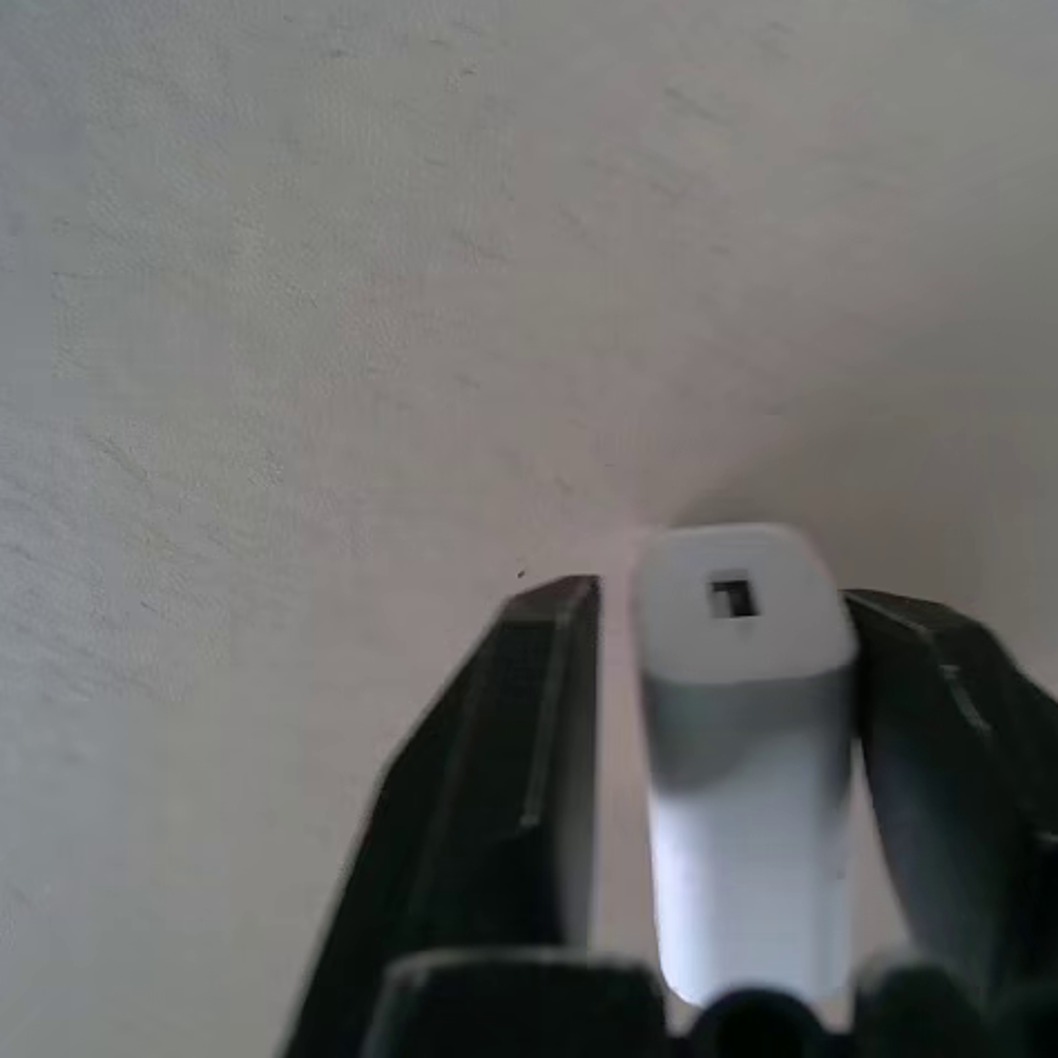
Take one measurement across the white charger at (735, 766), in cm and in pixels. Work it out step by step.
Real size ≈ 2.1 cm
Edges: (651, 773), (851, 758)
Size in pixels = √((851 - 651)² + (773 - 758)²) = 201 px
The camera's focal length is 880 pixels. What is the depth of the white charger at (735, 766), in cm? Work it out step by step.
Distance = focal length × real size / size in pixels = 880 × 2.1 / 201 = 9.2 cm
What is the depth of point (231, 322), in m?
0.102
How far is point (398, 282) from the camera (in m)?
0.102
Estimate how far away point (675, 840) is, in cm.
9.4
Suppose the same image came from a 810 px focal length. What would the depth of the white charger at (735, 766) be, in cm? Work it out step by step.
Distance = focal length × real size / size in pixels = 810 × 2.1 / 201 = 8.5 cm
